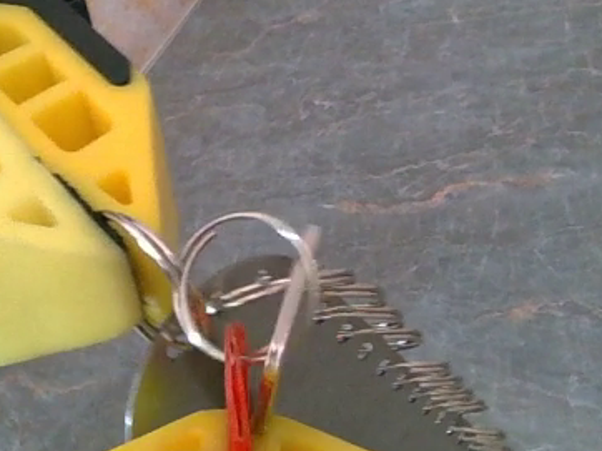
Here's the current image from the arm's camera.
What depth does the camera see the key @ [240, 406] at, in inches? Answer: 3.0 inches
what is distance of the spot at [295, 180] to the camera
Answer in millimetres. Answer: 577 millimetres
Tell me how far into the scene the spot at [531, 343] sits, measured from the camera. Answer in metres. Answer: 0.412 metres
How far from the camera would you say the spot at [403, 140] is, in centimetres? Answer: 54.4 centimetres
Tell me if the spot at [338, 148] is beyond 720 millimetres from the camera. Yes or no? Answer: no
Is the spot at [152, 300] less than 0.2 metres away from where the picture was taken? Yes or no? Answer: yes
